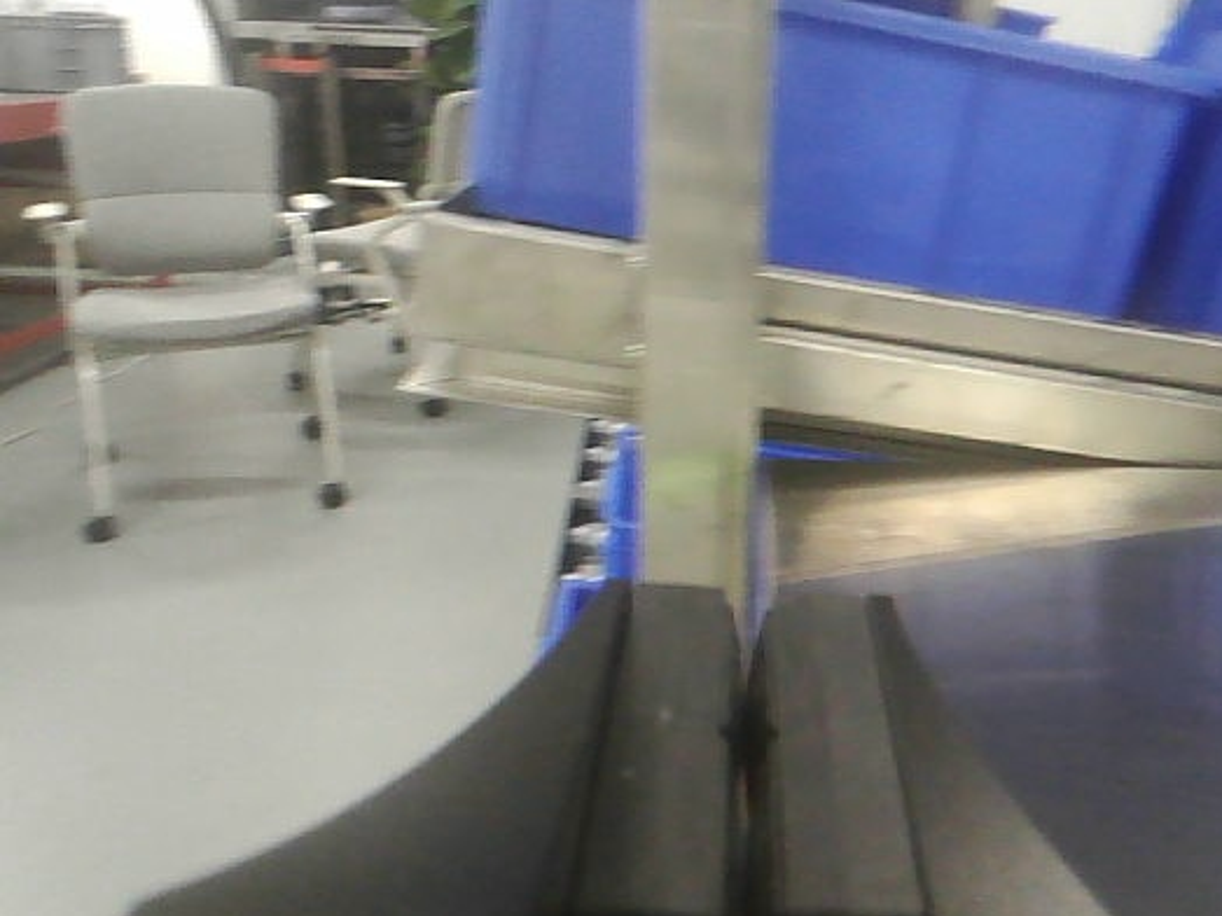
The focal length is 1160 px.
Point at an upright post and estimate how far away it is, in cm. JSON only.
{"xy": [704, 234], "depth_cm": 58.6}
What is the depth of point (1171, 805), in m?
0.355
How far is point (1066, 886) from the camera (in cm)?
7.6
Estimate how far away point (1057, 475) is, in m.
0.646
